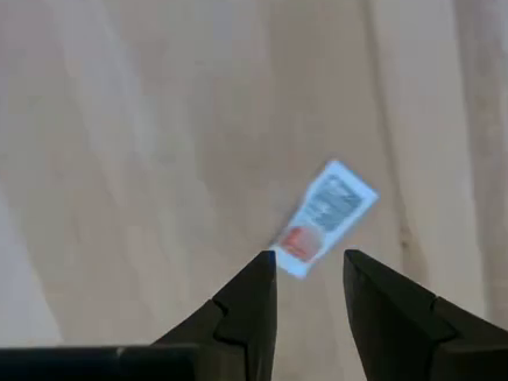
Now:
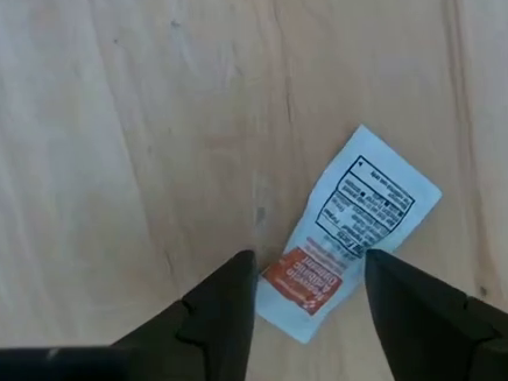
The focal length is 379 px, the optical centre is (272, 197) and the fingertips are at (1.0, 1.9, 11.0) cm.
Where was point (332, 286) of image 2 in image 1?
[316, 246]
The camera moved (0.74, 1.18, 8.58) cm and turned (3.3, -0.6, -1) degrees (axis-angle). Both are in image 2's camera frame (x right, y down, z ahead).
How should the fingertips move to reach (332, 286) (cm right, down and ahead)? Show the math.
In image 1: (316, 246)
Lens distortion: small
Without the rotation = (316, 246) rotated by (-3.3, 0.6, 1) degrees = (319, 269)
Disparity in y = 269 - 286 = -17 px
Pixels from centre = 269 - 197 = 72 px
Depth = (focal length * move down - pixels from centre * move ahead) / disparity = (379 * 1.18 - 72 * 8.58) / (-17) = (447.22 - 617.76) / (-17) = -170.54 / (-17) = 10.0 cm
Right of the camera = (x - centre x) * depth / focal length = (332 - 272) * 10.0 / 379 = 1.6 cm
Down from the camera = (y - centre y) * depth / focal length = (286 - 197) * 10.0 / 379 = 2.3 cm
From the fingertips = (right, down, depth) - fingertips = (1.6, 2.3, 10.0) - (1.0, 1.9, 11.0) = (0.6, 0.4, -1.0) cm
Is that point where the fingertips would close? yes
